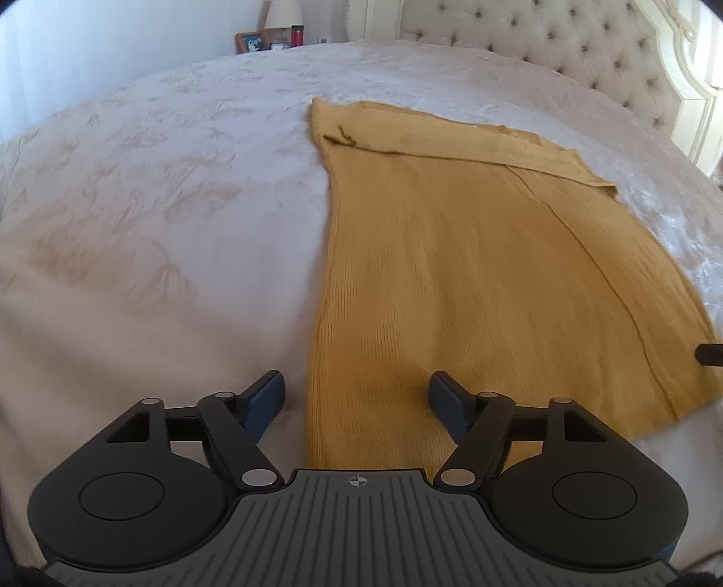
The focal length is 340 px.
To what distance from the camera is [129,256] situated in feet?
0.555

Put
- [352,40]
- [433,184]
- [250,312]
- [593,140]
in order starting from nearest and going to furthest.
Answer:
1. [250,312]
2. [433,184]
3. [593,140]
4. [352,40]

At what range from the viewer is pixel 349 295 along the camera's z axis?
0.546ft

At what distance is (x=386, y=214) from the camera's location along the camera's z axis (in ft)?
0.709

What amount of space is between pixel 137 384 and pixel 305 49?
1057mm

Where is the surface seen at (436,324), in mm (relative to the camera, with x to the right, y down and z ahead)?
(37, 9, 157)

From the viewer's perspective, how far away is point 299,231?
7.70 inches

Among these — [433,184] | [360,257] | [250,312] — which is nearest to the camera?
[250,312]

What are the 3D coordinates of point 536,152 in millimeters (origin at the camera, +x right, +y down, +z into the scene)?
(245, -211, 383)

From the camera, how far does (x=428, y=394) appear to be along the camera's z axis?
134 mm

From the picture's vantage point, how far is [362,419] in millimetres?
125

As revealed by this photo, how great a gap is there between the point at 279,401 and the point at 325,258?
0.087m

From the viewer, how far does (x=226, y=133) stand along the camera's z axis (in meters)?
0.312

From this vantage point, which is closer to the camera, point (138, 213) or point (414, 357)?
point (414, 357)

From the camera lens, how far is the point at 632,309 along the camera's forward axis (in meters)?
0.173

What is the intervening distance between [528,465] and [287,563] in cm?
5.2

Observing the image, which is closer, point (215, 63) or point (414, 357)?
point (414, 357)

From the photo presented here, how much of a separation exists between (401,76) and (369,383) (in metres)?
0.798

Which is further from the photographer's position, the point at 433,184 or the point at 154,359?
the point at 433,184

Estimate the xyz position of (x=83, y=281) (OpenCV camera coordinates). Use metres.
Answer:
(-0.164, -0.014, 0.152)

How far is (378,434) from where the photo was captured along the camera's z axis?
122mm

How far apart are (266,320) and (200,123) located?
1.092 ft

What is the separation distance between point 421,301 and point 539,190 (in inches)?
8.71
